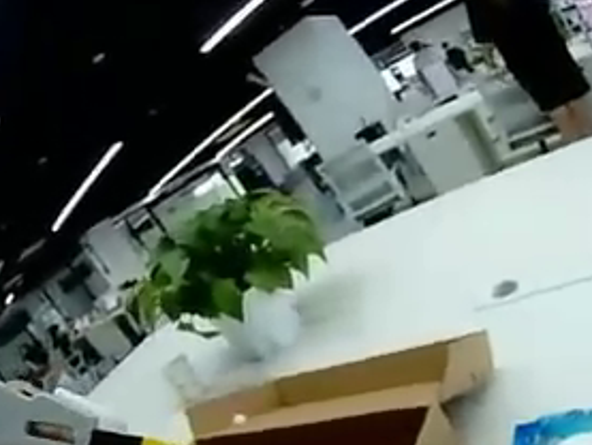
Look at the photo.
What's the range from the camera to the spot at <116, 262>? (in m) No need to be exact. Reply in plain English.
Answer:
It's 5.9 m away.
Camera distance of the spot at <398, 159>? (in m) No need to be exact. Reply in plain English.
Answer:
Around 3.7 m.
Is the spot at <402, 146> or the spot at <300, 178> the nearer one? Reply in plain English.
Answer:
Looks like the spot at <402, 146>.
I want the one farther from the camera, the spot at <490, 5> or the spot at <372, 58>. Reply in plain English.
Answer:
The spot at <372, 58> is more distant.
